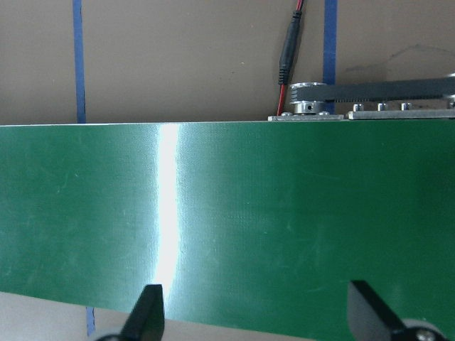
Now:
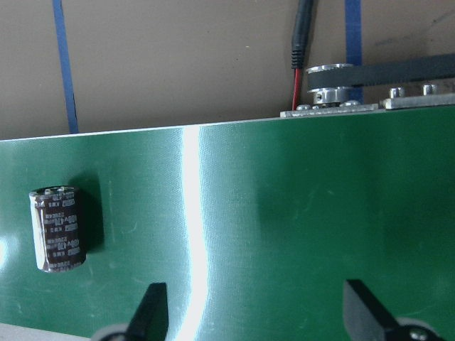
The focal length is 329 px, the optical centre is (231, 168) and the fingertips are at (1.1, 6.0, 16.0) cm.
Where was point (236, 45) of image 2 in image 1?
[233, 61]
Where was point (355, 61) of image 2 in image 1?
[329, 81]
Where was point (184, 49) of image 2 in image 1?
[188, 60]
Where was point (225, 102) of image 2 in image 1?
[221, 107]
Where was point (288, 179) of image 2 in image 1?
[269, 171]
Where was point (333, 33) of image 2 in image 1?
[313, 58]
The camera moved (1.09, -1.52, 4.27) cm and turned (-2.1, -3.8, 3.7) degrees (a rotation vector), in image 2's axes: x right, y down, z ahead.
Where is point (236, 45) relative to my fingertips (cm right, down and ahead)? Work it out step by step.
In image 1: (233, 61)
Lens distortion: small
With the camera's turn undone = (233, 61) rotated by (2.1, 3.8, -3.7) degrees = (248, 47)
Shift in x = 248 - 236 = 12 px
Pixels from centre = 248 - 231 = 17 px
Depth = (focal length × move right - pixels from centre × move ahead) / shift = (329 × 1.09 - 17 × 4.27) / 12 = (358.61 - 72.59) / 12 = 286.02 / 12 = 23.8 cm
Right of the camera = (x - centre x) × depth / focal length = (236 - 231) × 23.8 / 329 = 0.4 cm
Down from the camera = (y - centre y) × depth / focal length = (45 - 168) × 23.8 / 329 = -8.9 cm
Offset = (right, down, depth) - fingertips = (0.4, -8.9, 23.8) - (1.1, 6.0, 16.0) = (-0.7, -14.9, 7.8) cm
Is that point where the fingertips would close? no
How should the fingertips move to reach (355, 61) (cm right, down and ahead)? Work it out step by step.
In image 1: (329, 81)
Lens distortion: small
With the camera's turn undone = (329, 81) rotated by (2.1, 3.8, -3.7) degrees = (348, 59)
Shift in x = 348 - 355 = -7 px, too small to triangulate
Depth ≈ 22.0 cm
Right of the camera = (x - centre x) × depth / focal length = (355 - 231) × 22.0 / 329 = 8.3 cm
Down from the camera = (y - centre y) × depth / focal length = (61 - 168) × 22.0 / 329 = -7.2 cm
Offset = (right, down, depth) - fingertips = (8.3, -7.2, 22.0) - (1.1, 6.0, 16.0) = (7.2, -13.2, 6.0) cm
Is that point where the fingertips would close? no
